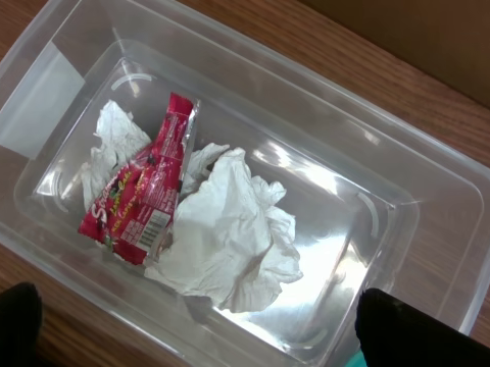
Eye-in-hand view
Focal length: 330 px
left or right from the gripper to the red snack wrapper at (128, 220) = Left
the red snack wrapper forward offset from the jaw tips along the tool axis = 15.3 centimeters
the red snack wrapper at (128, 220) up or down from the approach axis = Down
